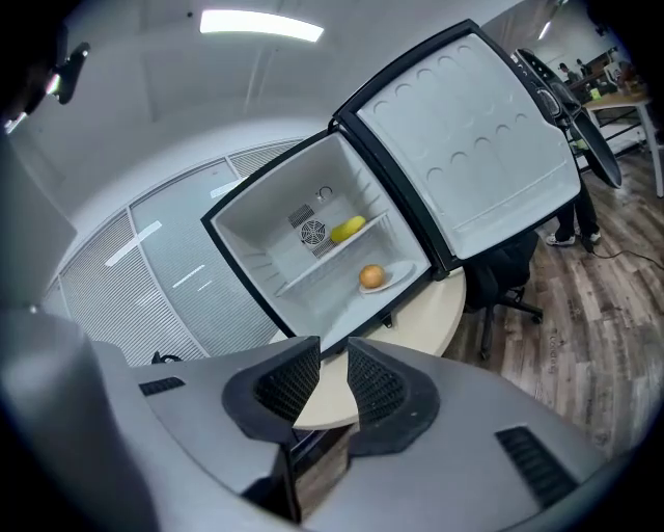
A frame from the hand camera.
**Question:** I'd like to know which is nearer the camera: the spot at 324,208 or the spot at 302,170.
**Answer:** spot at 302,170

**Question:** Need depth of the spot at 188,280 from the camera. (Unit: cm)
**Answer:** 94.6

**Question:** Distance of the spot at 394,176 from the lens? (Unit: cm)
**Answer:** 28.7

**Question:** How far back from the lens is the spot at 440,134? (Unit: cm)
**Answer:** 21.4

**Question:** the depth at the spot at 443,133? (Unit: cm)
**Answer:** 21.0

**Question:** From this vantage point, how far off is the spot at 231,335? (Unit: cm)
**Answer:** 100.5

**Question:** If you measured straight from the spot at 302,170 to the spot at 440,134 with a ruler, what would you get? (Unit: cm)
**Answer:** 33.3

